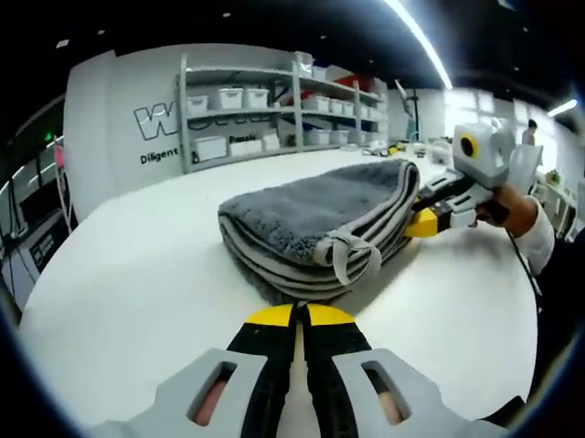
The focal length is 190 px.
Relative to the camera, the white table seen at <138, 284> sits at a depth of 0.167 m.
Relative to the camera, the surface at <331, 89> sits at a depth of 3.011 m.
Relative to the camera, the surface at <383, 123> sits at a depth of 4.411 m.
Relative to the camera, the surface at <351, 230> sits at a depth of 0.132 m.
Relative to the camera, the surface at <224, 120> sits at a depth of 2.341 m.
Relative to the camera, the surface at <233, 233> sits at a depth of 0.179 m.
